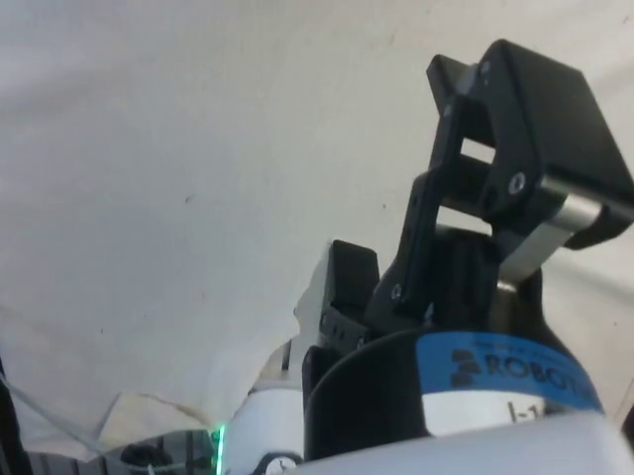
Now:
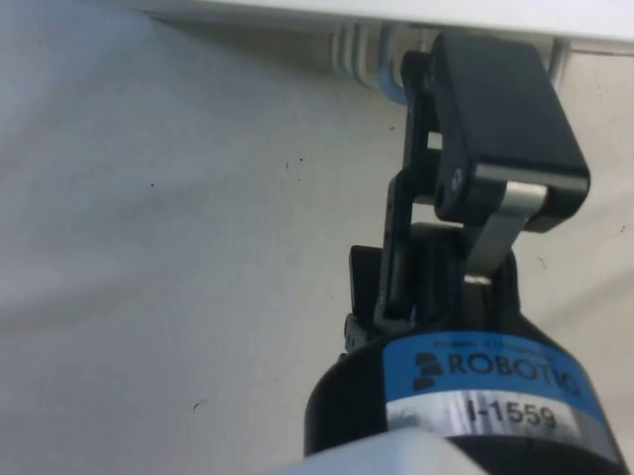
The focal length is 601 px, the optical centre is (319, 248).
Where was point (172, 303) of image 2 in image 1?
[155, 96]
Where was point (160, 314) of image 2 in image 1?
[144, 107]
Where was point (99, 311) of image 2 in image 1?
[82, 102]
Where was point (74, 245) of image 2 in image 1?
[49, 32]
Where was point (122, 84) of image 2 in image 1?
out of view
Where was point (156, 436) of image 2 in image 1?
[151, 227]
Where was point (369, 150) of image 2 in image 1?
out of view
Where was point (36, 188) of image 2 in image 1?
out of view
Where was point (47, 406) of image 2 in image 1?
[44, 196]
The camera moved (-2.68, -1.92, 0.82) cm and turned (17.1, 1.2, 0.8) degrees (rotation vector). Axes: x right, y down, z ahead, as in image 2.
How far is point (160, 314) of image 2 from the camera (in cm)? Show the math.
Same point in image 1: (144, 107)
Lens distortion: small
Without the rotation = (144, 107) rotated by (-17.1, -1.2, -0.8) degrees = (134, 291)
Disparity in x = 134 - 160 = -26 px
Pixels from centre = 134 - 319 = -185 px
Depth = (focal length × move right - pixels from centre × move ahead) / disparity = (601 × (-2.68) - (-185) × 0.82) / (-26) = (-1610.68 - (-151.7)) / (-26) = -1458.98 / (-26) = 56.1 cm
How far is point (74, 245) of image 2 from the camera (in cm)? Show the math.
Same point in image 1: (49, 32)
Lens distortion: small
Without the rotation = (49, 32) rotated by (-17.1, -1.2, -0.8) degrees = (48, 223)
Disparity in x = 48 - 74 = -26 px
Pixels from centre = 48 - 319 = -271 px
Depth = (focal length × move right - pixels from centre × move ahead) / disparity = (601 × (-2.68) - (-271) × 0.82) / (-26) = (-1610.68 - (-222.22)) / (-26) = -1388.46 / (-26) = 53.4 cm
